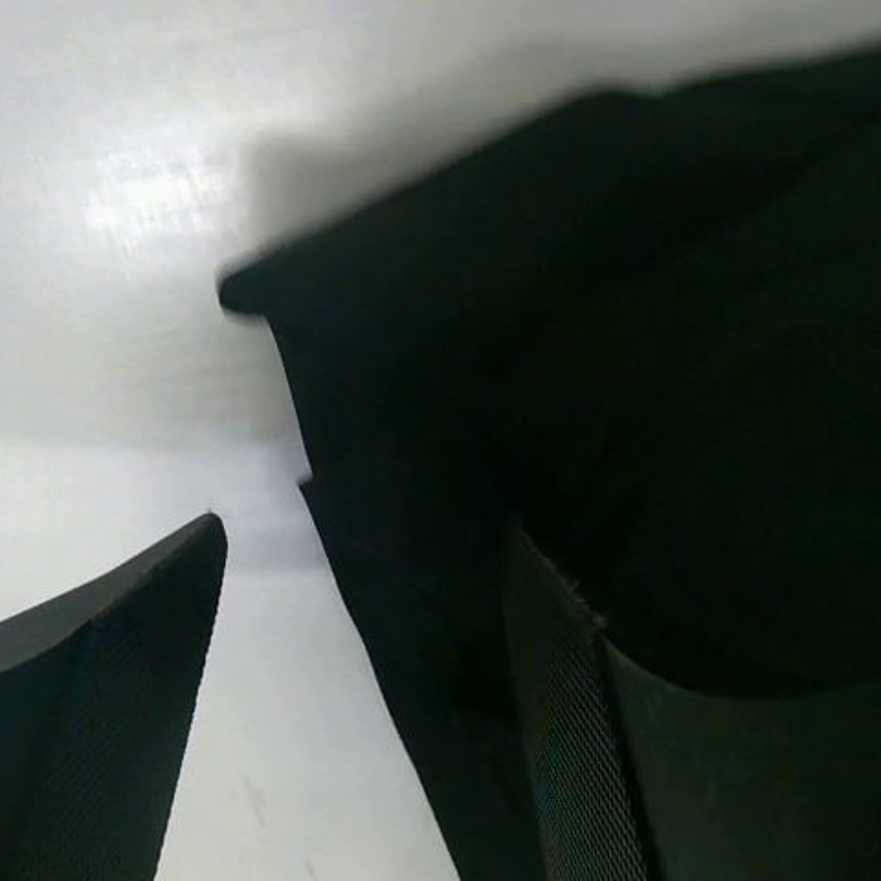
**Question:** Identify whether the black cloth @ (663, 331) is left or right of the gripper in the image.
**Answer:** Right.

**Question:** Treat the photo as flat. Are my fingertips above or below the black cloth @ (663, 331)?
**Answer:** Below.

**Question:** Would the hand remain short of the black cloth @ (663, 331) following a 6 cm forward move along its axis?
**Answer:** No.

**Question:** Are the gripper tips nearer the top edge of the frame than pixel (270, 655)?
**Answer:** Yes.

